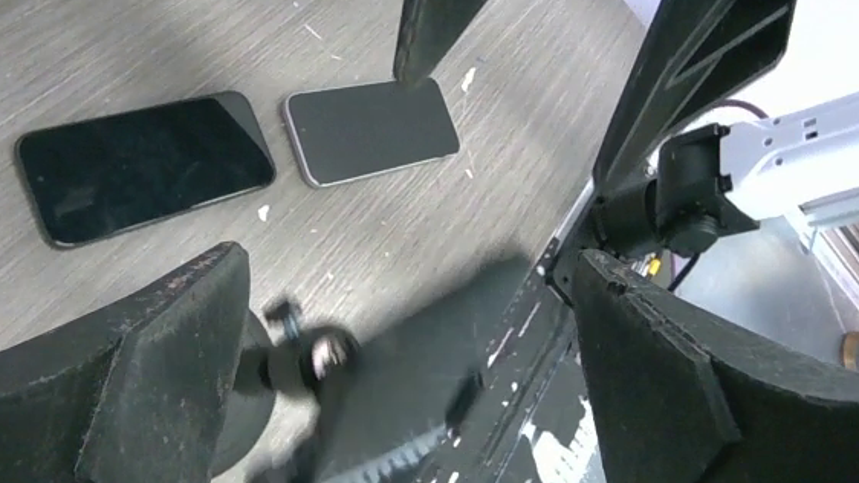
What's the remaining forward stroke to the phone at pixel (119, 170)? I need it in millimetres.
173 mm

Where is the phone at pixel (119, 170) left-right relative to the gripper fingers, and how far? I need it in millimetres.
Left by 176 mm

